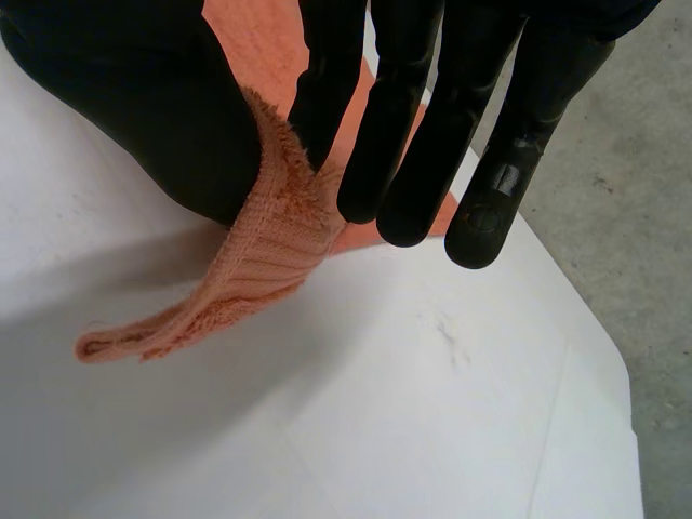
What is the depth value of the spot at pixel <596, 274> in mm? 595 millimetres
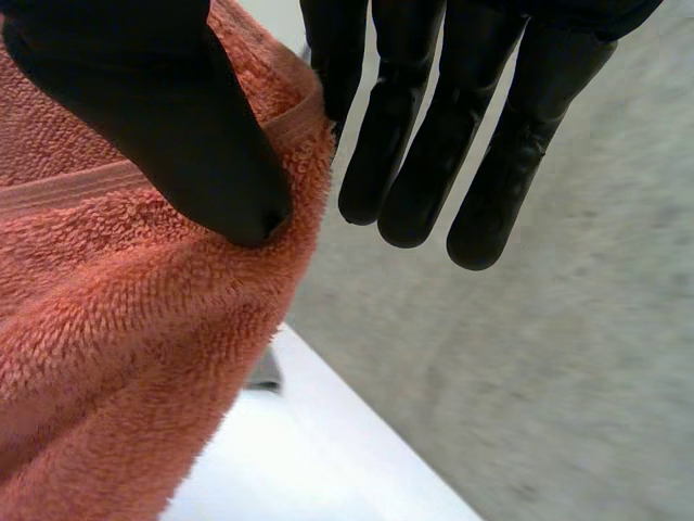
What is the depth value of the spot at pixel <624, 178> in mm? 547 millimetres
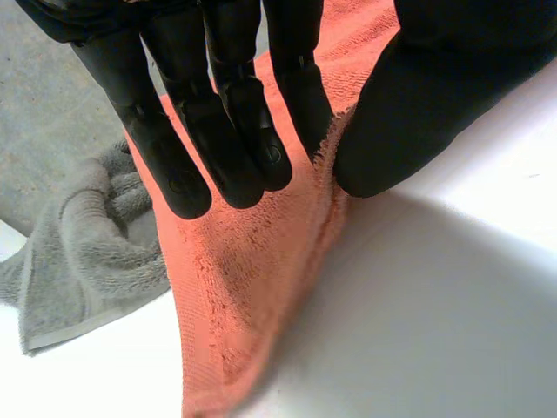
What is the depth value of the spot at pixel <133, 165> in mm? 372 millimetres
